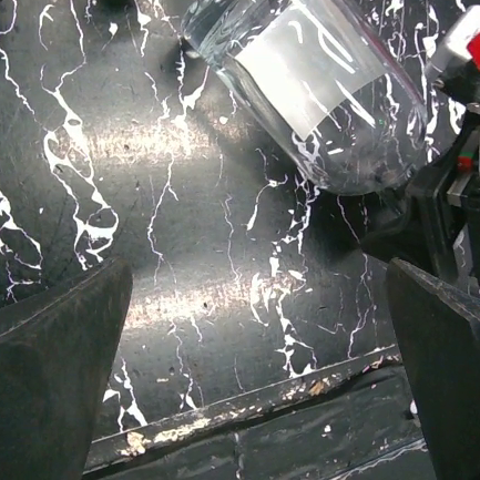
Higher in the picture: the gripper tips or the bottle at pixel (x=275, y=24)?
the bottle at pixel (x=275, y=24)
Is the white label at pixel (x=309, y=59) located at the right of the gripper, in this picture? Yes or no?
yes
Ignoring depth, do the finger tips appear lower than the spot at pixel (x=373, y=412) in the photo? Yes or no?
no
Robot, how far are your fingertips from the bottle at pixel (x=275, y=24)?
141 mm
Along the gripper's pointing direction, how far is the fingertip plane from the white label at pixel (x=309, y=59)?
133 mm
